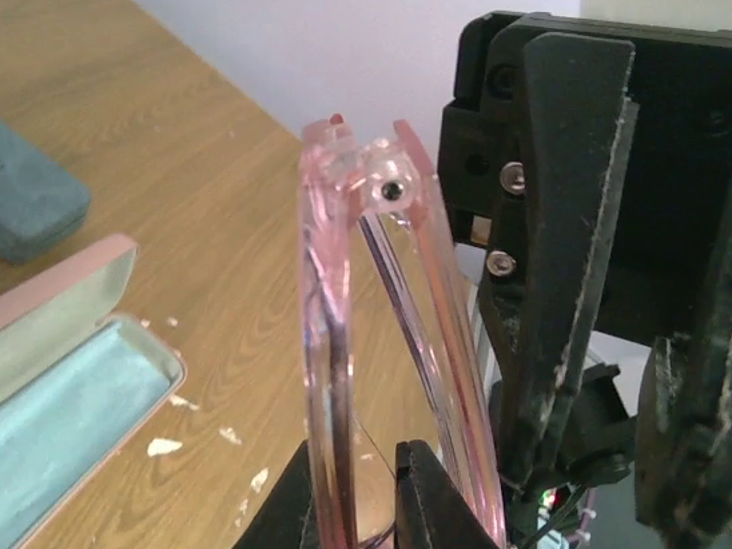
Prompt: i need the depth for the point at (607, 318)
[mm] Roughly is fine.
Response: Approximately 130 millimetres

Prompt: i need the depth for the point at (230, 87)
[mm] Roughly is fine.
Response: Approximately 626 millimetres

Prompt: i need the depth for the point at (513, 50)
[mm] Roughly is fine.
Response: Approximately 111 millimetres

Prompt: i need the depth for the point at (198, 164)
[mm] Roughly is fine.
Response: Approximately 511 millimetres

